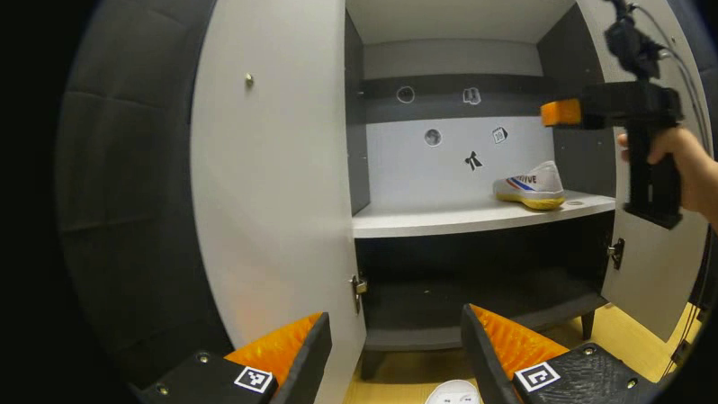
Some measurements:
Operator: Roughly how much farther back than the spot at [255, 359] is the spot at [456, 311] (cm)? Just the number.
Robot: 37.7
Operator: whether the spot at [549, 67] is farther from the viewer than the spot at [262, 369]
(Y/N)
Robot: Y.
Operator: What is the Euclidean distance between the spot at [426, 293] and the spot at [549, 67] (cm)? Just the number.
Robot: 65.1
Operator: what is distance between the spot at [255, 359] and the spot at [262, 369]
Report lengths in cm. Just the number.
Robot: 0.8
